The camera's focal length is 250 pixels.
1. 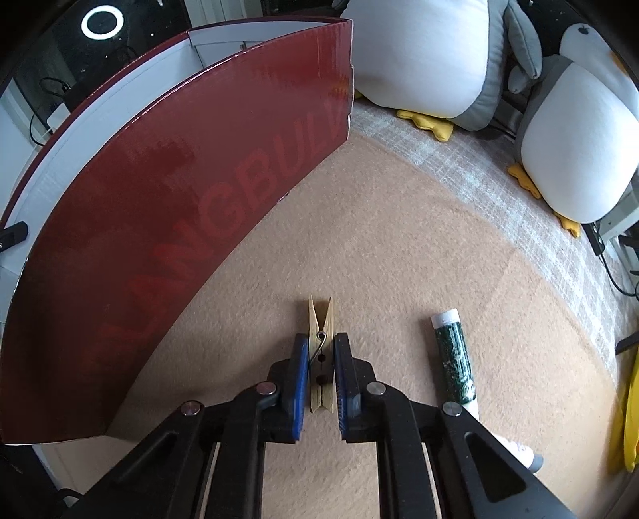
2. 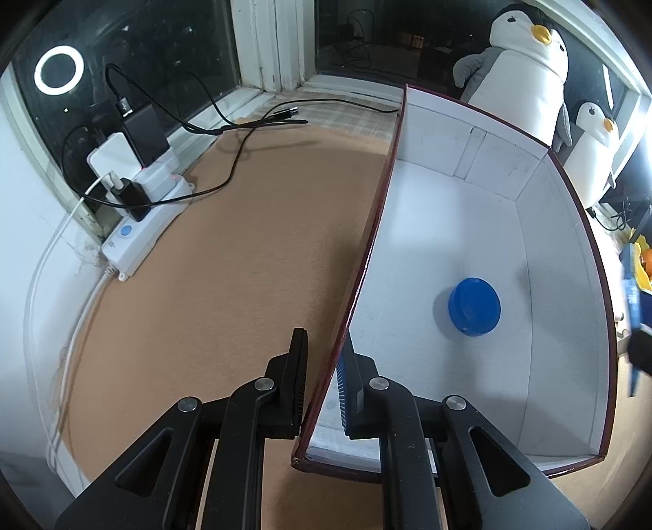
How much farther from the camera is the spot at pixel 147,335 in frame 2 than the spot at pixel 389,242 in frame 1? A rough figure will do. 31 mm
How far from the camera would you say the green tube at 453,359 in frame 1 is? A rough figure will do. 108 mm
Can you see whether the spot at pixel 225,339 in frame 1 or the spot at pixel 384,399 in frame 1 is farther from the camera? the spot at pixel 225,339 in frame 1
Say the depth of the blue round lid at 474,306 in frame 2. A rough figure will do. 175 mm
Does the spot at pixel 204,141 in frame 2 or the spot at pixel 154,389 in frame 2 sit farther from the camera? the spot at pixel 204,141 in frame 2
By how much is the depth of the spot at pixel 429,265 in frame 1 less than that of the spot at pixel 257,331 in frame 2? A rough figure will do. 43 mm
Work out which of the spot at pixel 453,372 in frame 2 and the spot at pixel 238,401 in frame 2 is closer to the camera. the spot at pixel 238,401 in frame 2
